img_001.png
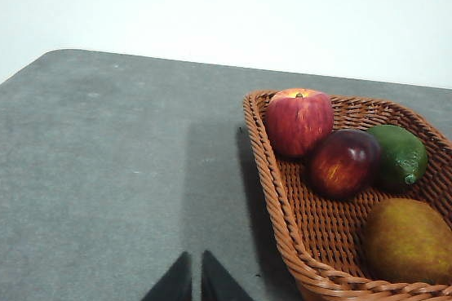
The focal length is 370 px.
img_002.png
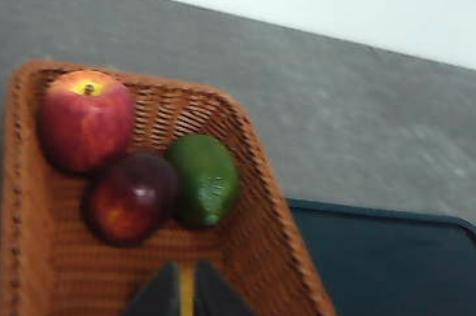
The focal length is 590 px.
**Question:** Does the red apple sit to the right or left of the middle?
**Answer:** Left

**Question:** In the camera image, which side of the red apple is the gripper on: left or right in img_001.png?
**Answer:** Left

